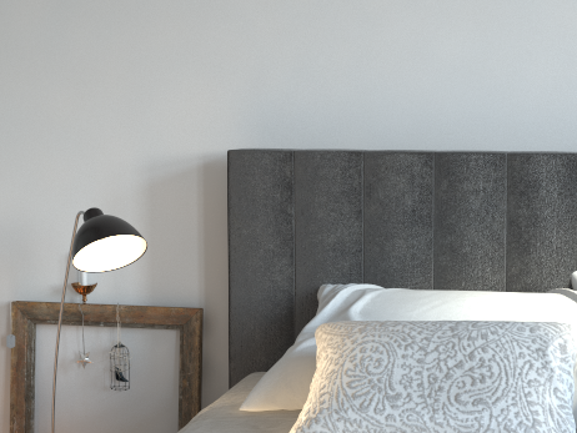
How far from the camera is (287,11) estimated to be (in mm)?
2777

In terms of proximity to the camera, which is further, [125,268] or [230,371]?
[125,268]

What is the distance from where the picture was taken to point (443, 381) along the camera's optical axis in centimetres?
194

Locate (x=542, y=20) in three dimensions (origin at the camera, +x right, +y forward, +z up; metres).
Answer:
(0.61, 2.62, 0.47)

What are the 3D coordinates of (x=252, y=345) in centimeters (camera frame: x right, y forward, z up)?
(-9, 271, -31)

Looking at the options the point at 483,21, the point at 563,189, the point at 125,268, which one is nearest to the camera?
the point at 563,189

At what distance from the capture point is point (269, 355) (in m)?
2.70

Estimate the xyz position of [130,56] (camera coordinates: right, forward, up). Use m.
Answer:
(-0.41, 2.89, 0.41)

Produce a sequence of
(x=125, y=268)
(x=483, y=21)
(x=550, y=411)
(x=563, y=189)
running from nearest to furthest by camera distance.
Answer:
(x=550, y=411) → (x=563, y=189) → (x=483, y=21) → (x=125, y=268)

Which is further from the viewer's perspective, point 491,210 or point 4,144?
point 4,144

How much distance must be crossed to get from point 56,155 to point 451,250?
1.10m

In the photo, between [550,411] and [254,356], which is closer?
[550,411]

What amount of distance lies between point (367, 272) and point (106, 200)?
76cm

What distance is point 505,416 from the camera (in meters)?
1.86

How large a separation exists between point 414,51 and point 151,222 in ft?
2.67

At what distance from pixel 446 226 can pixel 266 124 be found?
556 mm

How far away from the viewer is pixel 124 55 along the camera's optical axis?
9.50 ft

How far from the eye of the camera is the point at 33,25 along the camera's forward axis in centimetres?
295

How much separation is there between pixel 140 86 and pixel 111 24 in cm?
18

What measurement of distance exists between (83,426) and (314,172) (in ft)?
3.25

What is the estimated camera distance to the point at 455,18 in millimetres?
2677

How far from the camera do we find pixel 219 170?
2.86m

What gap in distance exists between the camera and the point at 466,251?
256 cm
